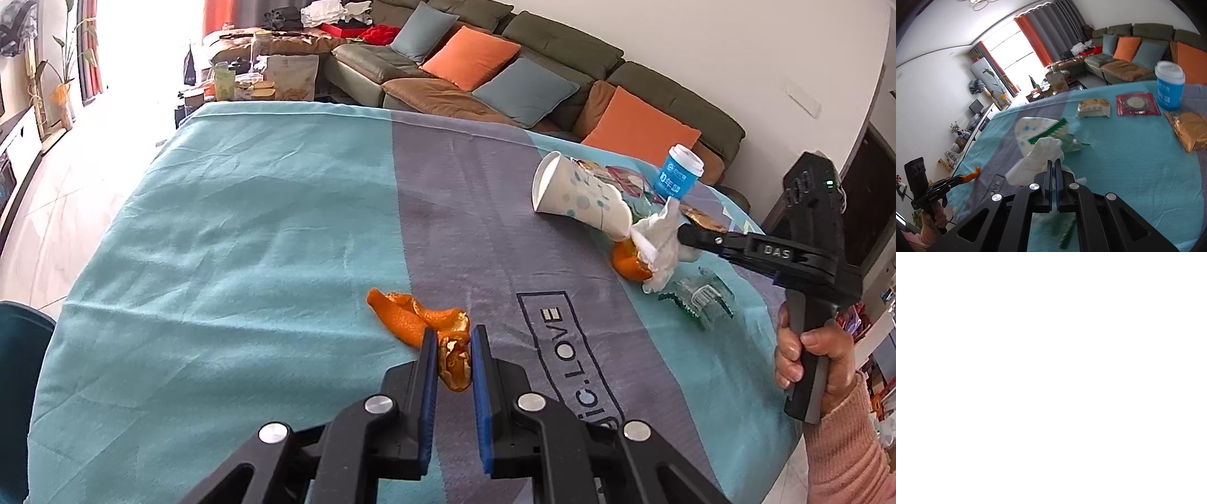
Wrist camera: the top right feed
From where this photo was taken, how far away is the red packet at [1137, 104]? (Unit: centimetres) 15.8 cm, roughly.
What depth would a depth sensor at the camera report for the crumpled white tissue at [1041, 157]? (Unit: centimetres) Around 13.0 cm.
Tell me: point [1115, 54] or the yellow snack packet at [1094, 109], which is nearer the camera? The yellow snack packet at [1094, 109] sits closer.
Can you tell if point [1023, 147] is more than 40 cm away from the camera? Nope.
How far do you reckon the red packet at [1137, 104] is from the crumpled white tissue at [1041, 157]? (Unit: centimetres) 17.4 cm
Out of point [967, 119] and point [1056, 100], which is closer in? Point [1056, 100], it seems.
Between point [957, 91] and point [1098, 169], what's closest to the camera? Point [1098, 169] is the nearer one.
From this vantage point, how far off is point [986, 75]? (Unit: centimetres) Depth: 247.4 cm.
